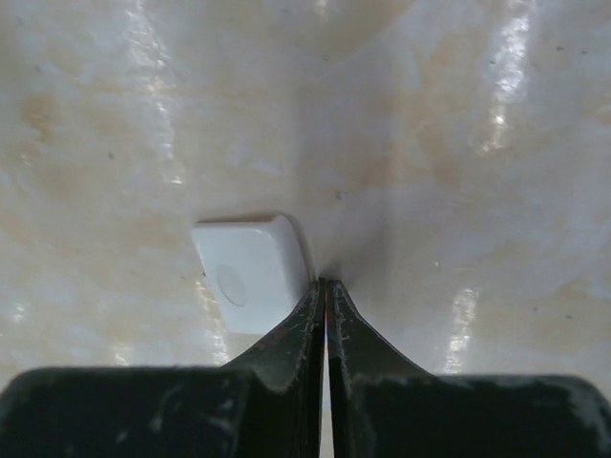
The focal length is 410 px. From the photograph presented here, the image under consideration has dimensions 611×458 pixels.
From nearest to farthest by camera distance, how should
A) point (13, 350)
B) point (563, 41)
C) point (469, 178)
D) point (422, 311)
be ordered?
point (563, 41)
point (469, 178)
point (422, 311)
point (13, 350)

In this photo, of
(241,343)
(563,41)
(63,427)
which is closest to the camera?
(63,427)

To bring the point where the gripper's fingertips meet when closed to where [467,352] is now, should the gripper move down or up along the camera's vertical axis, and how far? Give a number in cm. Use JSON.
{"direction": "down", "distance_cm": 2.7}

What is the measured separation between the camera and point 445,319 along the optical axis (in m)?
0.149

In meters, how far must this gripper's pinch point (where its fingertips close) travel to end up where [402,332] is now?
0.035

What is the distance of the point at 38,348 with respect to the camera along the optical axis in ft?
0.653

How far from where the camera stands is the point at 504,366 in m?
0.155

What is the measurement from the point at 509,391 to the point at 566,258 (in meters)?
0.117

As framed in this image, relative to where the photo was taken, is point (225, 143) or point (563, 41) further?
point (225, 143)

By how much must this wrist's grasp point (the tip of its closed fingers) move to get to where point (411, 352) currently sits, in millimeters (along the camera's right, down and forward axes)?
(35, 27, 12)

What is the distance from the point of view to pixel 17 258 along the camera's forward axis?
17.0 cm

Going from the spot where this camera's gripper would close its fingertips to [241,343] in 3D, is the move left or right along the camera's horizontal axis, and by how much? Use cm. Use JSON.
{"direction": "left", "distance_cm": 3.4}

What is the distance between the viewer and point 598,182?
11.3 cm

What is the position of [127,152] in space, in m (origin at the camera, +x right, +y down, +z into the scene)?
(-0.056, -0.024, 0.136)

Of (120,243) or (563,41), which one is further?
(120,243)

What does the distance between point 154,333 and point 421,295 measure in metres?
0.113

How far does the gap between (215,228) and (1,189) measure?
7.9 centimetres

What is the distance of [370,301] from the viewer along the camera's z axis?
5.92 inches

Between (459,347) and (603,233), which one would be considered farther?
(459,347)

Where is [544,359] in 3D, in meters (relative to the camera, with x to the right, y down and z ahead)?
(0.092, 0.050, 0.150)

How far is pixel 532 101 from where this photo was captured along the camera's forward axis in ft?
0.346

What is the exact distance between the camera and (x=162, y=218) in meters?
0.147

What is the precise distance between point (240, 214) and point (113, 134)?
0.151ft

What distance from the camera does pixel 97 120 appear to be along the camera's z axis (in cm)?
13.2

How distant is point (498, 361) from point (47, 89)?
18.1 centimetres

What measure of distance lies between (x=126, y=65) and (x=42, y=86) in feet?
0.096

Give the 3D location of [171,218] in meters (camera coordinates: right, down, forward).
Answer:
(-0.046, -0.003, 0.147)
